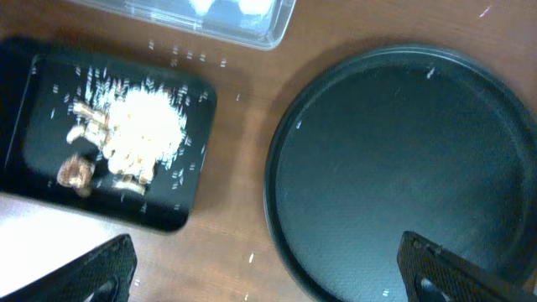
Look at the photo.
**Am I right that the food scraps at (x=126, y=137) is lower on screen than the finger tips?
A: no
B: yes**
A

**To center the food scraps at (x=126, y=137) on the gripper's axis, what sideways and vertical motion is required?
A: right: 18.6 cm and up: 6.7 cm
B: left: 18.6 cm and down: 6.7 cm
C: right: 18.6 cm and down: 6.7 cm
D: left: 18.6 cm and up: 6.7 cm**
B

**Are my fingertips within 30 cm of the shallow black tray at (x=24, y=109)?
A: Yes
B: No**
B

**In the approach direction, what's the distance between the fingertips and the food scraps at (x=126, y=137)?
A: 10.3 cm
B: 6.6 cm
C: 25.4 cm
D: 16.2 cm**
C

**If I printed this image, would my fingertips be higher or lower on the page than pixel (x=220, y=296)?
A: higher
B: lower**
A

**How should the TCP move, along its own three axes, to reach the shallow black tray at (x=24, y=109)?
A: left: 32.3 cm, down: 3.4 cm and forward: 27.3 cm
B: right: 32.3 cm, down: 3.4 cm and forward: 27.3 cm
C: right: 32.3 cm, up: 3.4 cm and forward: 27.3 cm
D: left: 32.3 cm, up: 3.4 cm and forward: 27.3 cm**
A

